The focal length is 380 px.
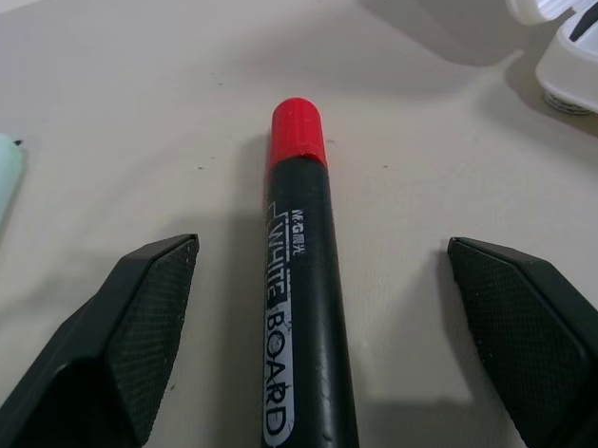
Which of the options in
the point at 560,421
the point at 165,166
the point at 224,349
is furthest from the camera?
the point at 165,166

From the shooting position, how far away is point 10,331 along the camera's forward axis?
0.315 ft

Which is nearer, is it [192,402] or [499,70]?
[192,402]

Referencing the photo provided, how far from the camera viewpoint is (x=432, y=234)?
106 mm

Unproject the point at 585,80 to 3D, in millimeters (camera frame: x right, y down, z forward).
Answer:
(86, -43, 111)

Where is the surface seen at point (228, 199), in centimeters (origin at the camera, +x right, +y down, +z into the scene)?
(-2.2, -0.8, 11.9)

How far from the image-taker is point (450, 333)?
0.090 meters

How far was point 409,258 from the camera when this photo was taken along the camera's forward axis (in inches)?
4.01

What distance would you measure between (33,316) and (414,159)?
11.9 centimetres

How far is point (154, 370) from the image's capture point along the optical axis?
0.234 ft

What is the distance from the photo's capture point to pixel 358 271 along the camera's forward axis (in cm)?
10.0

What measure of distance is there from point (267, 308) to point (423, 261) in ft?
0.151

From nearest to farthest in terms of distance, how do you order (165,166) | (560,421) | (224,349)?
(560,421) < (224,349) < (165,166)

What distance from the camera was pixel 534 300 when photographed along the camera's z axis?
66 mm

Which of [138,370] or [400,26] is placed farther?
[400,26]

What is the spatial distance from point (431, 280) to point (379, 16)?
0.462 ft

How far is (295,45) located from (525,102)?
99 mm

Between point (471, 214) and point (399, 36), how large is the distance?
0.331 ft

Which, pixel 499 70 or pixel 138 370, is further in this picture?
pixel 499 70

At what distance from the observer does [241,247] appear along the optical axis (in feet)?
0.354

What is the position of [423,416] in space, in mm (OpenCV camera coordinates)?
(27, 41, 80)

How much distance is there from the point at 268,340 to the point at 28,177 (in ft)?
0.357

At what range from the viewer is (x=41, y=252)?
0.109m
